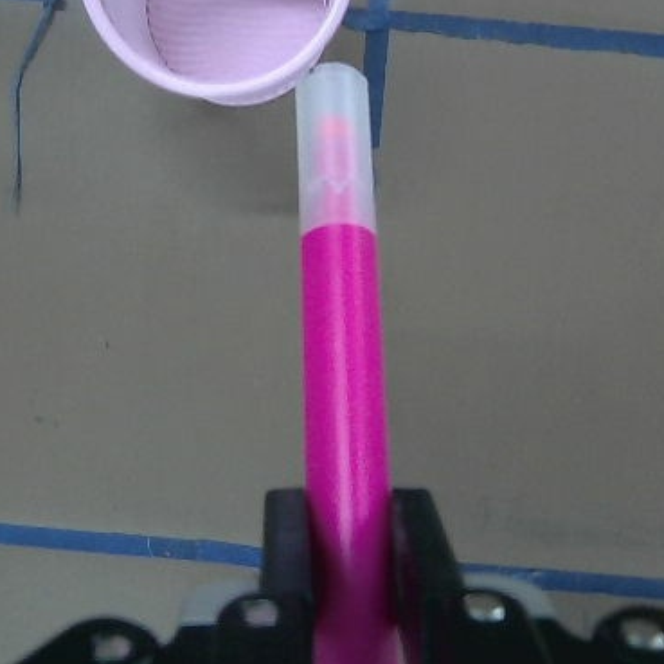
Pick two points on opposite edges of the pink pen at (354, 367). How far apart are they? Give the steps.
True span ≈ 1.5 cm
Opposite edges: (305, 370), (382, 366)
Apparent span = √((382 − 305)² + (370 − 366)²) = 77 px
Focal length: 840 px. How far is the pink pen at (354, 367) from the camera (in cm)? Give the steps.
Depth = focal length × true span ÷ apparent span = 840 × 1.5 ÷ 77 = 16.4 cm
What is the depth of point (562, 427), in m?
0.379
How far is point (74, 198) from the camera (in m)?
0.374
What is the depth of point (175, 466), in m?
0.385
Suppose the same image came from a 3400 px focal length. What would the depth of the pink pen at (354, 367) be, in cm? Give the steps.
Depth = focal length × true span ÷ apparent span = 3400 × 1.5 ÷ 77 = 66.2 cm
